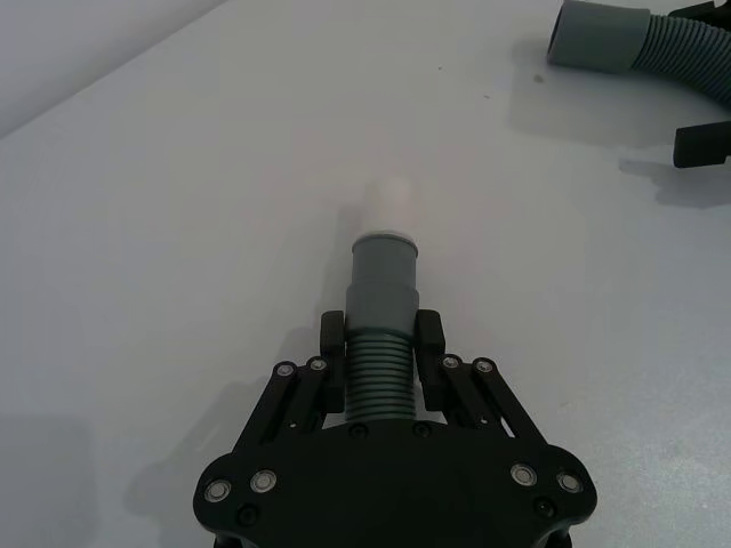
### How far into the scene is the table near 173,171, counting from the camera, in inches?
~8.8 in

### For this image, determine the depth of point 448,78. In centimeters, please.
~24.2 cm

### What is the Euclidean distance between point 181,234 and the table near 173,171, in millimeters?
~39 mm

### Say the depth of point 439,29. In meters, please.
~0.263 m

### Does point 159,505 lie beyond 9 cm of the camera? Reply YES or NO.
YES

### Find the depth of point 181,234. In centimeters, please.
~20.6 cm

